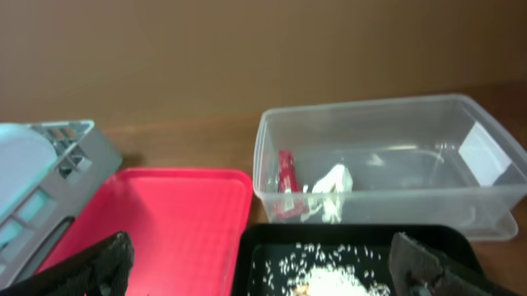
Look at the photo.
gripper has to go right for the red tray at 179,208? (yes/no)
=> no
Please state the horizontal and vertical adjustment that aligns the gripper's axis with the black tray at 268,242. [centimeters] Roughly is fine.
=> Right 1 cm, down 21 cm.
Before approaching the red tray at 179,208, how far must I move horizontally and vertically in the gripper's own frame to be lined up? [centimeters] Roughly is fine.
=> Left 14 cm, down 21 cm.
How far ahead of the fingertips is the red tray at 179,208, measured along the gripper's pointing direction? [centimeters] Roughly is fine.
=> Roughly 29 cm.
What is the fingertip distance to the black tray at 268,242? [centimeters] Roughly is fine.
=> Approximately 30 cm.
